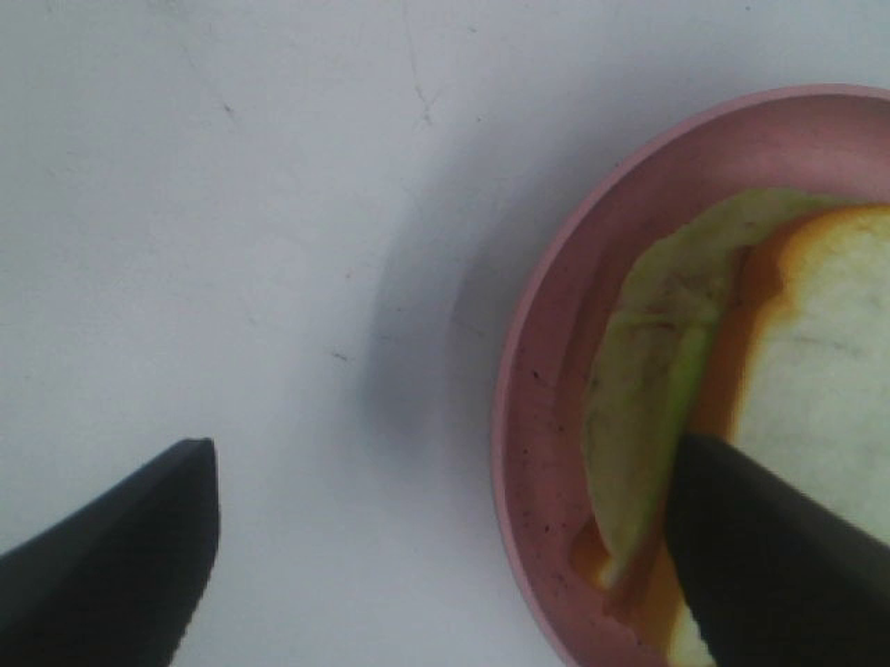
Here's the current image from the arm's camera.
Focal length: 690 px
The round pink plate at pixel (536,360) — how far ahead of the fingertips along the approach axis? Roughly 99 mm.
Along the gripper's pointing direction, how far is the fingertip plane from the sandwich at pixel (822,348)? Around 69 mm forward.
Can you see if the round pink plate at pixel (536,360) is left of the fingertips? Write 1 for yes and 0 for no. 0
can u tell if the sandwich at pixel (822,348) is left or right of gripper Right, judging by the image.
